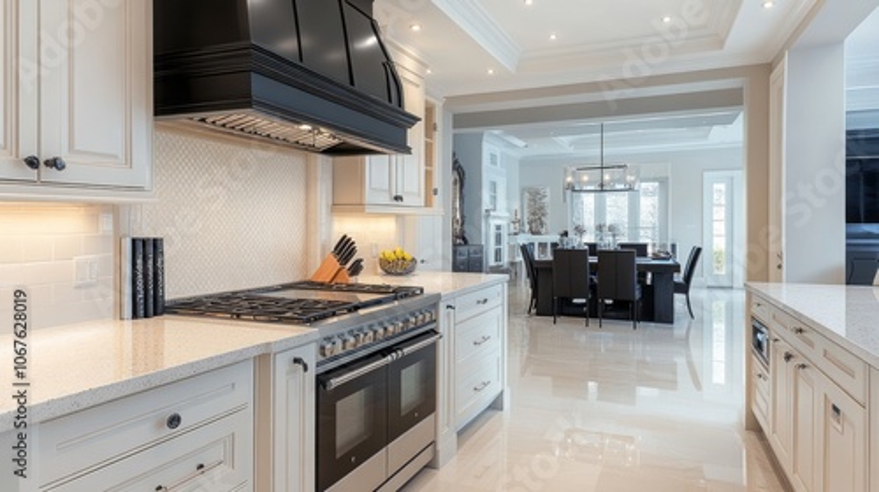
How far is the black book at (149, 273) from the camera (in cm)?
206.8
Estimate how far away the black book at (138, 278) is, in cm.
203.3
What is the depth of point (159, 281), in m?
2.104
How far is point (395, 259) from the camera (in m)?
3.680
